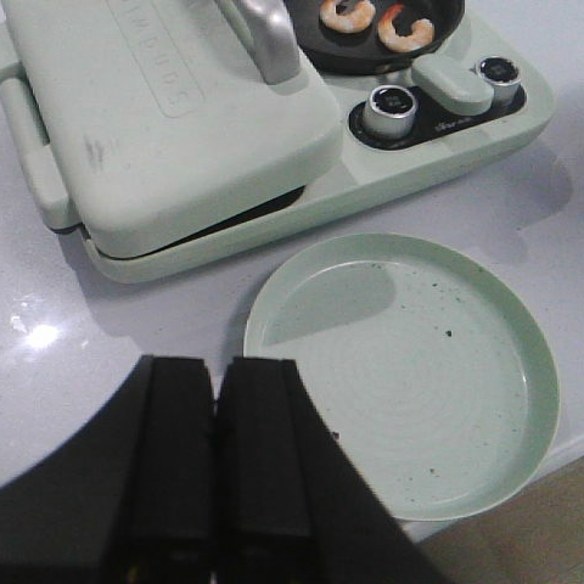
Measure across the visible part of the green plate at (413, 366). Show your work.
Physical size ~ 18.4 cm
Edges: (308, 247), (526, 482)
Size in the image = sqrt((526 - 308)**2 + (482 - 247)**2) = 321 px
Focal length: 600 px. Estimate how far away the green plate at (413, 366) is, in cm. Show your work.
Depth = focal length * physical size / size in the image = 600 * 18.4 / 321 = 34.4 cm
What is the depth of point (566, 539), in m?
1.070
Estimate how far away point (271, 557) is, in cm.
7.1
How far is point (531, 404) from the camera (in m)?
0.362
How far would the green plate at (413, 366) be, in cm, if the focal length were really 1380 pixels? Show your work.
Depth = focal length * physical size / size in the image = 1380 * 18.4 / 321 = 79.1 cm
